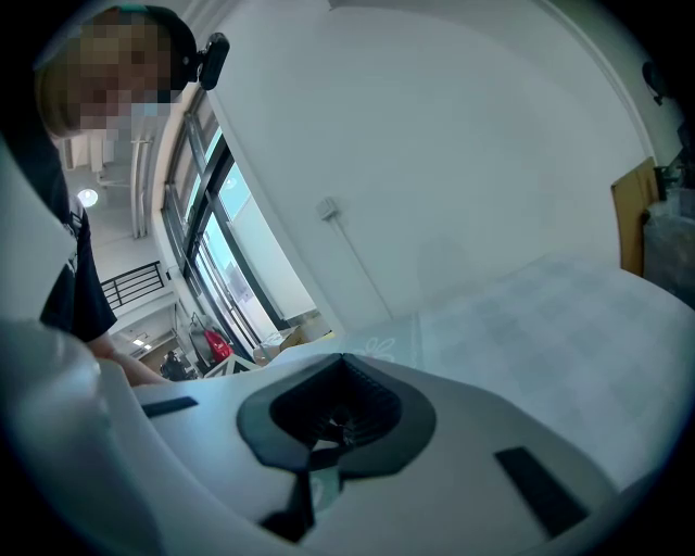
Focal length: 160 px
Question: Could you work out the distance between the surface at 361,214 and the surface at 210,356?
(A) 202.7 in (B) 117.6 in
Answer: B

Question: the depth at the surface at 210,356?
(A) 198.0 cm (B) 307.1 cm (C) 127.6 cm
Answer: A

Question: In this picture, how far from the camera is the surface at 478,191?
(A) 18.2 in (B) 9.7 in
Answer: A

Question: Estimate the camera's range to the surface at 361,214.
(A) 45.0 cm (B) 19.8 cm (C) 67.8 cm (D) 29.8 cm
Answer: C

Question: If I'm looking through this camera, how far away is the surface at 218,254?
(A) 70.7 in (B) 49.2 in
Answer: A

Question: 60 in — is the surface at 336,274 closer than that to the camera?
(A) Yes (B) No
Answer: A

